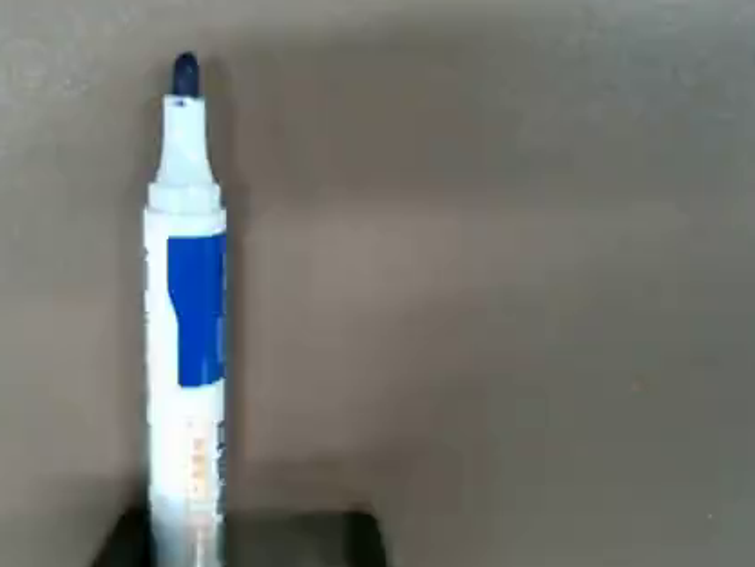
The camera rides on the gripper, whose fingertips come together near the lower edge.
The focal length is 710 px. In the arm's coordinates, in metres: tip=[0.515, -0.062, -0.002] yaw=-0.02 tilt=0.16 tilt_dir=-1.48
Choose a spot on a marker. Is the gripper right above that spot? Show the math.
Marker: pixel (189, 403)
Going straight down, the gripper lands at: (250, 549)
Offset right in the picture ≈ -0.010 m
Offset up in the picture ≈ 0.042 m
Picture right, in the arm's axes = (cos(yaw), sin(yaw)) = (cos(-0.02), sin(-0.02)) = (1.000, -0.020)
Picture up, in the arm's axes = (-sin(yaw), cos(yaw)) = (0.020, 1.000)
Move = offset right × picture right + offset up × picture up = -0.010 × (1.000, -0.020) + 0.042 × (0.020, 1.000) = (-0.009, 0.042) m
Target = tip + move = (0.515, -0.062) + (-0.009, 0.042) = (0.506, -0.020) m
Distance to move = √((-0.009)² + 0.042²) = 0.043 m
Lined up (within 0.02 m)? 0.043 ≥ 0.02, so no
